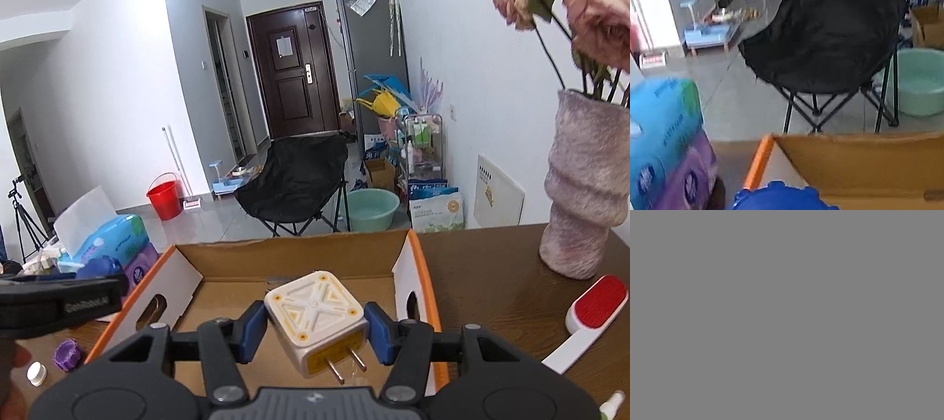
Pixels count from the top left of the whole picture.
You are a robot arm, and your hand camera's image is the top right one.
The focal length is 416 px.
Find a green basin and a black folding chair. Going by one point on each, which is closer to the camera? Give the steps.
Green basin: at (928, 80), depth ≈ 181.0 cm
Black folding chair: at (829, 35), depth ≈ 156.2 cm
Compare the depths: 156.2 < 181.0
Answer: black folding chair
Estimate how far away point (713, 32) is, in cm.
270.8
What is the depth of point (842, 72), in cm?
137.4
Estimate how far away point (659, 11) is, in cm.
260.7
